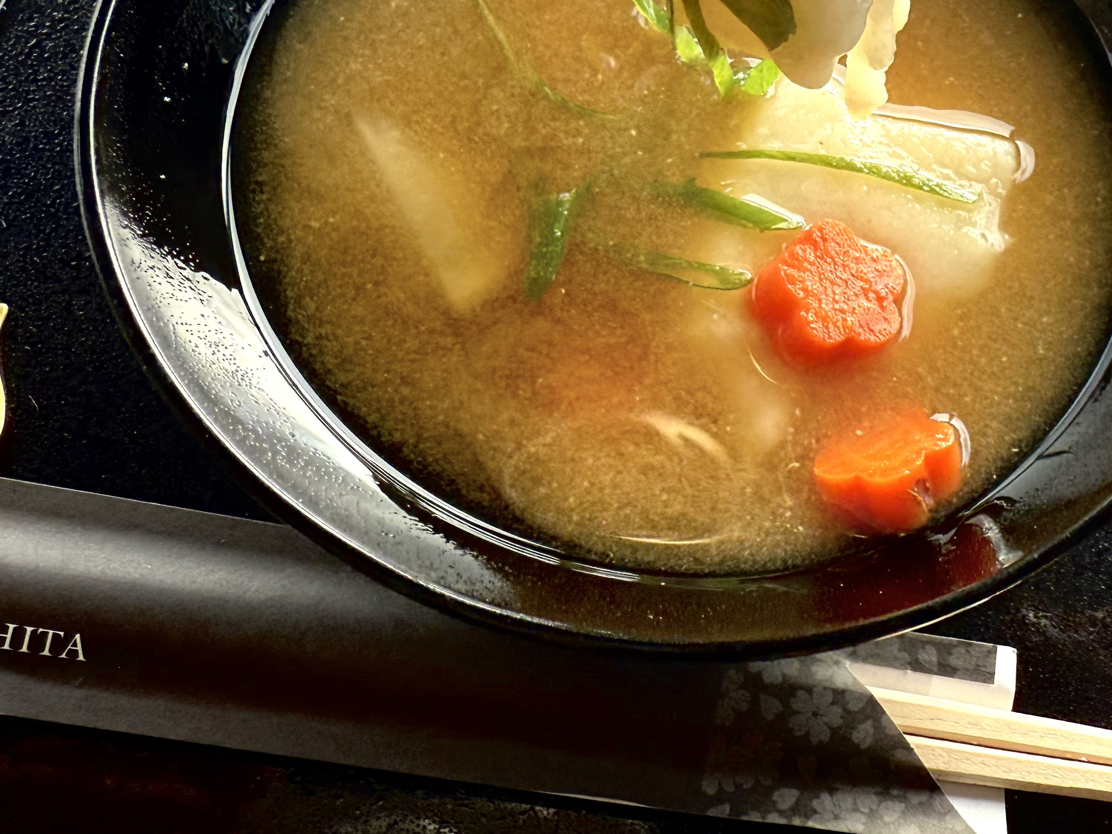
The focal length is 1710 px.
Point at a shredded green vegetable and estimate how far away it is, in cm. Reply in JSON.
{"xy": [855, 166], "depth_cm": 30.5}
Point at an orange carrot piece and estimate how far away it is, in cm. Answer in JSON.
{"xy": [830, 296], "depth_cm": 28.7}
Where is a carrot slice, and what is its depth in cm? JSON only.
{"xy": [891, 472], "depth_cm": 26.7}
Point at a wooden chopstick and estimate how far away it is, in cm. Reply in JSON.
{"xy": [1098, 744], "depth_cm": 26.5}
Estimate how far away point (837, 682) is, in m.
0.262
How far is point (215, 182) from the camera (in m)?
0.284
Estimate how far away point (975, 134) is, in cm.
31.2
